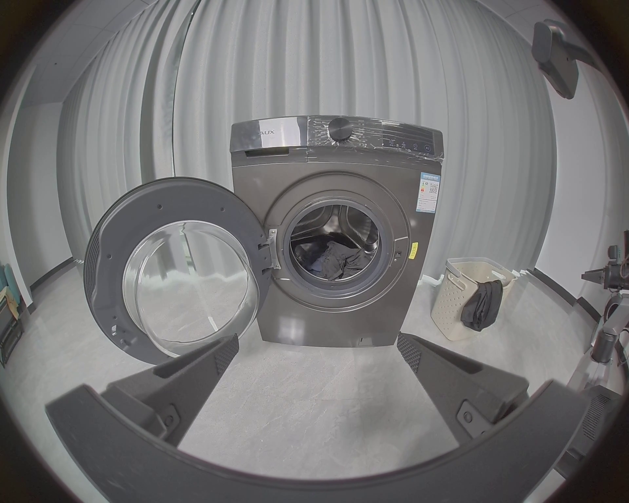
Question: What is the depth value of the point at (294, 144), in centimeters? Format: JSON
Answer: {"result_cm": 38}

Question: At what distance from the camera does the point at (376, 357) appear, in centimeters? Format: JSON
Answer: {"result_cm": 63}

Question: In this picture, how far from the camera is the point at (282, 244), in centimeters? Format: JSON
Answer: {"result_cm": 50}

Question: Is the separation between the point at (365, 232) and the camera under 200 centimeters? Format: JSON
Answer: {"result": true}

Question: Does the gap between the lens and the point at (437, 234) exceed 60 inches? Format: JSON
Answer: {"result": false}

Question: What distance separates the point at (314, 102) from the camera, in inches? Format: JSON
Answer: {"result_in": 30}

